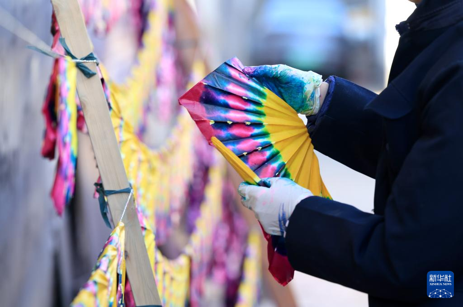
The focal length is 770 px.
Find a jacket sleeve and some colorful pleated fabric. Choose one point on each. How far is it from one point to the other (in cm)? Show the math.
Jacket sleeve: pixel (348, 127), depth ≈ 153.1 cm
Colorful pleated fabric: pixel (254, 137), depth ≈ 145.2 cm
Gap across the image ≈ 19.1 cm
Depth gap = 153.1 − 145.2 = 7.9 cm
Distance = √(gap across the image² + depth gap²) = √(19.1² + 7.9²) = 20.7 cm
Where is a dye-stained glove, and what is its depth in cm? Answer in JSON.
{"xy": [290, 85], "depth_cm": 151.5}
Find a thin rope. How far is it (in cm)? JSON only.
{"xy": [126, 204], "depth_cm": 137.5}
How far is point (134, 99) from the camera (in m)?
1.941
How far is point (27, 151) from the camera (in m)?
1.480
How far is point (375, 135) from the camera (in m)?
1.505
